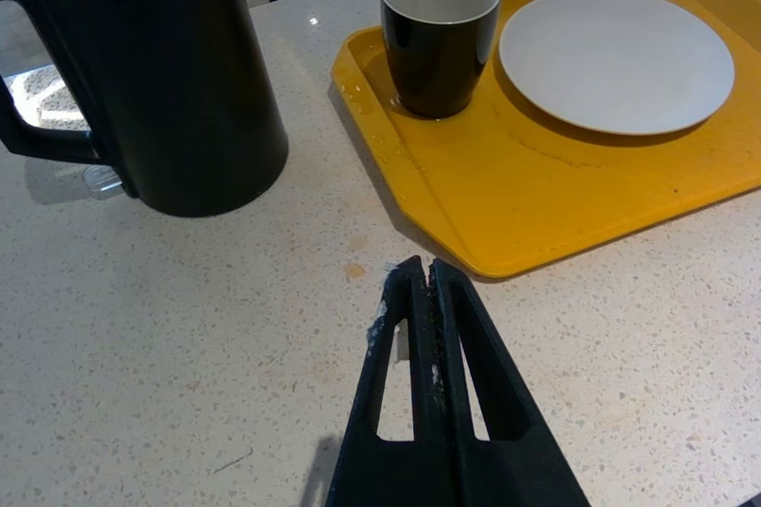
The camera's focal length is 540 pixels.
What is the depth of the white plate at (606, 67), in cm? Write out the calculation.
Physical span: about 19.8 cm
Opposite edges: (503, 67), (733, 67)
Span in the image = 733 - 503 = 230 px
Depth = focal length * physical span / span in the image = 540 * 19.8 / 230 = 46.5 cm
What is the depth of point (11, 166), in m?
0.453
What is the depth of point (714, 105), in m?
0.437
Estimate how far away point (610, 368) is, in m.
0.343
